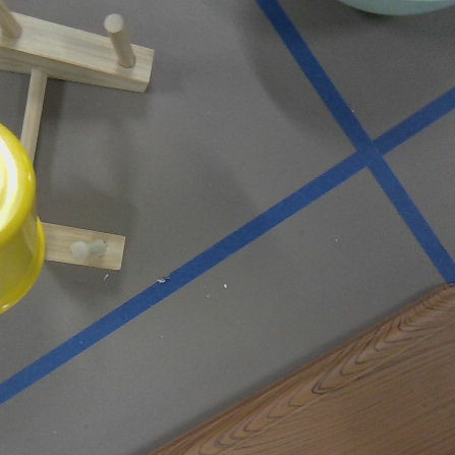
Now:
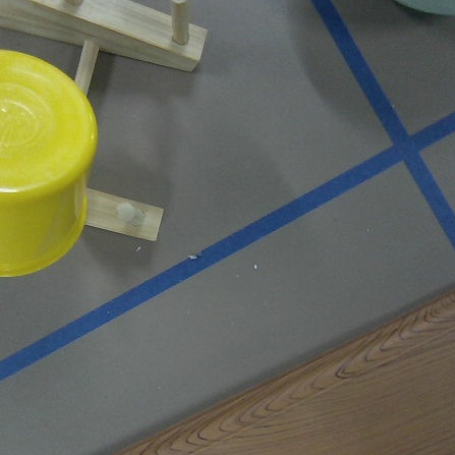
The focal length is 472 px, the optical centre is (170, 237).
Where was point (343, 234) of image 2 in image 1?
[311, 246]
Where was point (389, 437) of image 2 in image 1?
[369, 449]
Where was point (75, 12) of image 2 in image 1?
[15, 45]
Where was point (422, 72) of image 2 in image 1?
[382, 73]
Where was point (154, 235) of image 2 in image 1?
[118, 264]
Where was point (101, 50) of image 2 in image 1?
[50, 77]
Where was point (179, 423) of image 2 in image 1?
[160, 449]
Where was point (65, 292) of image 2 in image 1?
[36, 326]
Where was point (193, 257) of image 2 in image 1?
[162, 280]
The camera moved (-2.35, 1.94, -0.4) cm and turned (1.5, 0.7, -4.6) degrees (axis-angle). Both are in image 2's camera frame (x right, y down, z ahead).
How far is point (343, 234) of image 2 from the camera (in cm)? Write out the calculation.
Match in image 1: (311, 246)
Lens distortion: small
Without the rotation = (311, 246) rotated by (-1.5, -0.7, 4.6) degrees = (303, 269)
Parallax in x = 303 - 343 = -40 px
Pixels from centre = 303 - 170 = 133 px
Depth = (focal length * move right - pixels from centre * move ahead) / parallax = (472 * (-2.35) - 133 * (-0.4)) / (-40) = (-1109.2 - (-53.2)) / (-40) = -1056 / (-40) = 26.4 cm
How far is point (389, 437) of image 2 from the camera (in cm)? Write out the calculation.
Match in image 1: (369, 449)
Lens distortion: small
Without the rotation = (369, 449) rotated by (-1.5, -0.7, 4.6) degrees = (346, 478)
Parallax in x = 346 - 389 = -43 px
Pixels from centre = 346 - 170 = 176 px
Depth = (focal length * move right - pixels from centre * move ahead) / parallax = (472 * (-2.35) - 176 * (-0.4)) / (-43) = (-1109.2 - (-70.4)) / (-43) = -1038.8 / (-43) = 24.2 cm
